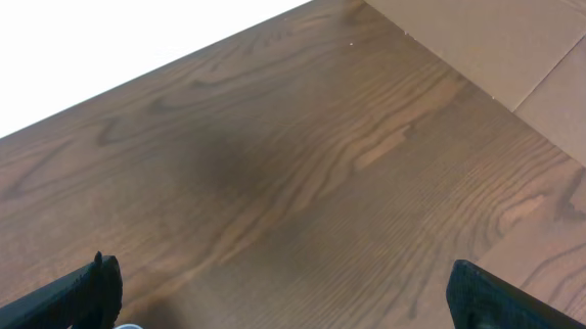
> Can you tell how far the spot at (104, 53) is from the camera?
It's roughly 49.2 centimetres from the lens.
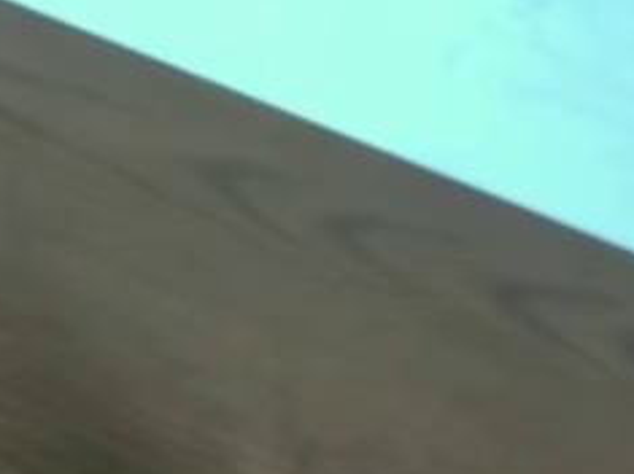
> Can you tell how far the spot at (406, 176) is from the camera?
It's roughly 63.2 centimetres from the lens.
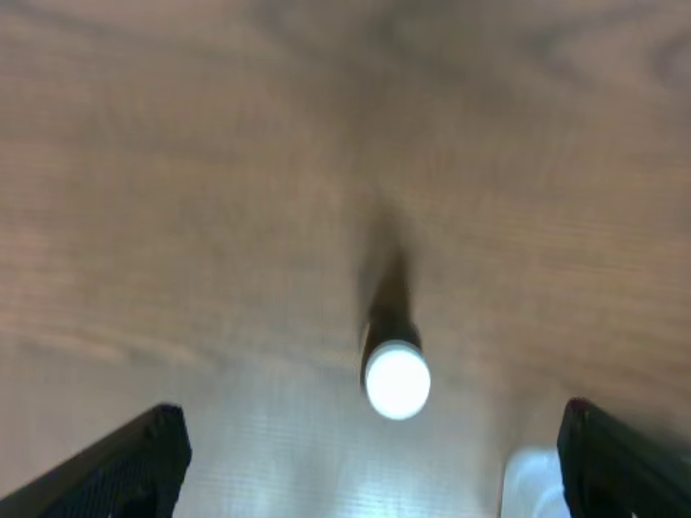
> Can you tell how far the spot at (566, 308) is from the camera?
It's roughly 32.5 centimetres from the lens.
